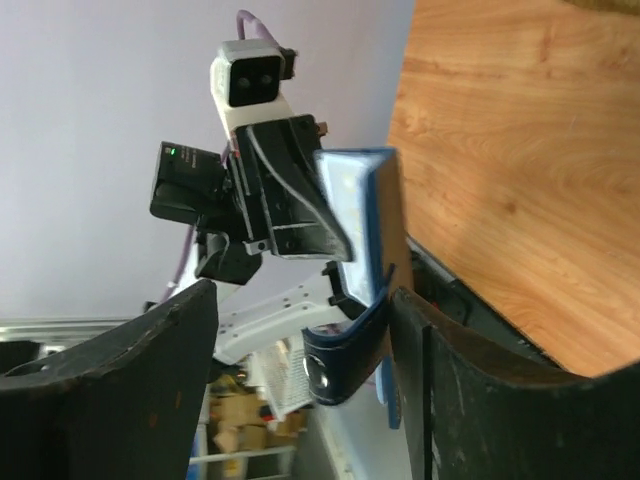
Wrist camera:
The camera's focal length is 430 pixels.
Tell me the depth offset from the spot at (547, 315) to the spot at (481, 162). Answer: 4.0 in.
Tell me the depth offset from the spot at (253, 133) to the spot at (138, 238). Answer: 19.4 in.
